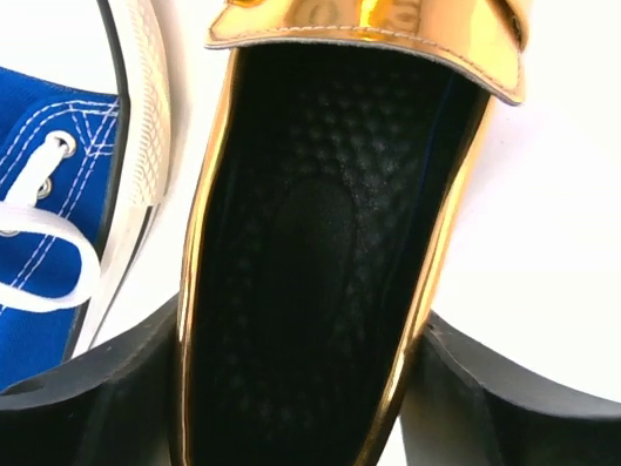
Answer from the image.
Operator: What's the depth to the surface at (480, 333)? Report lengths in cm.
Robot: Approx. 19.1 centimeters.
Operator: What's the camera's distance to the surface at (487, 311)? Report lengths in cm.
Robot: Approx. 19.0 centimeters.
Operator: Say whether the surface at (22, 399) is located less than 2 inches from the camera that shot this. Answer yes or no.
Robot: No.
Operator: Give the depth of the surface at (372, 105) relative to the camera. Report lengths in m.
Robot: Approx. 0.134 meters.
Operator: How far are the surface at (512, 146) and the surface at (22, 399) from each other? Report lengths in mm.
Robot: Approx. 176 millimeters.
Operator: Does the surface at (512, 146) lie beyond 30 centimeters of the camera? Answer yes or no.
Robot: No.
